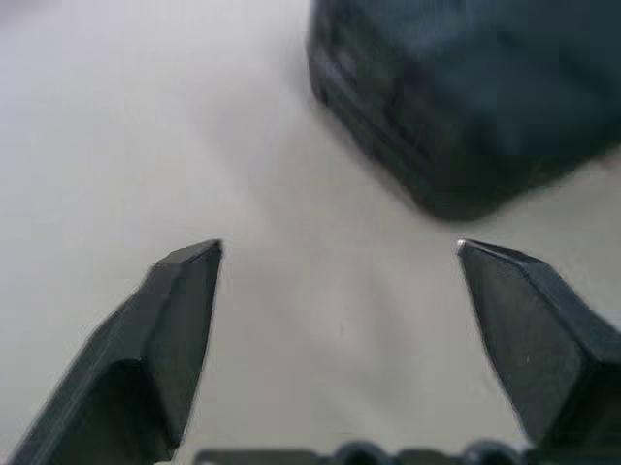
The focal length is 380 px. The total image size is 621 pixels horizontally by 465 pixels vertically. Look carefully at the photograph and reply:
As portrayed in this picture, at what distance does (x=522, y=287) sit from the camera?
7.4 cm

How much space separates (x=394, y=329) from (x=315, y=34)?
130mm

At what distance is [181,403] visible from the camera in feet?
0.230

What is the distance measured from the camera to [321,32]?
0.542 ft

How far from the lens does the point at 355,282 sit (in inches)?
5.85

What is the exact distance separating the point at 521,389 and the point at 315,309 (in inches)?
3.07

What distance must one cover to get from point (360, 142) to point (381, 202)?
3.2cm

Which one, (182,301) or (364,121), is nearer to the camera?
(182,301)

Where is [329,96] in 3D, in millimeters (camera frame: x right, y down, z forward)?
(9, -63, 178)

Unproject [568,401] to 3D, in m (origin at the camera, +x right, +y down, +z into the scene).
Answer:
(0.042, 0.028, 0.062)

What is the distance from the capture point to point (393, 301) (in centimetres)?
14.6

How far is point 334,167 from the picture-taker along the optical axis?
0.560ft

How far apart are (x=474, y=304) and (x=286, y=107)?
125 mm

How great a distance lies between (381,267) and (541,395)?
0.086m

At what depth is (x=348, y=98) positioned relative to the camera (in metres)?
0.170

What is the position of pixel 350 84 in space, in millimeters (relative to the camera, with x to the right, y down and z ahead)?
(17, -64, 166)

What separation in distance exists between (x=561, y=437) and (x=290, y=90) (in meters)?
0.165

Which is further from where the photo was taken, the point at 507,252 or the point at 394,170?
the point at 394,170

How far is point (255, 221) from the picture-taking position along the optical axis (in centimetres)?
15.4

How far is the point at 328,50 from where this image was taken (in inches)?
6.55
